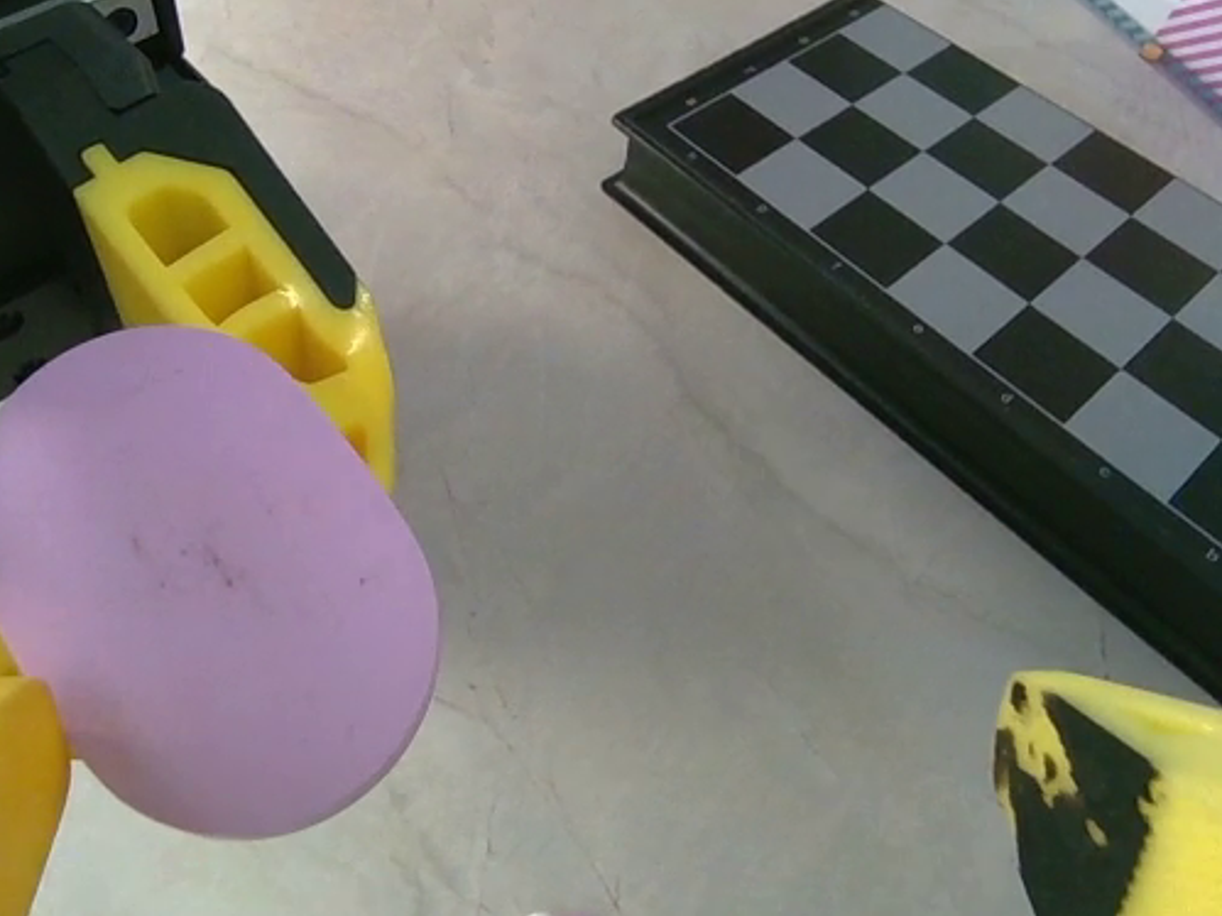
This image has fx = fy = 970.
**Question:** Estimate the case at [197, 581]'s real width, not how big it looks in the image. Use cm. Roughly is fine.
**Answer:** 4 centimetres

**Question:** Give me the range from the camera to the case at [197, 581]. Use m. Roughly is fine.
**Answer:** 0.10 metres

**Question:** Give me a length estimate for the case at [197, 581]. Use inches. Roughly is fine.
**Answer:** 2 inches

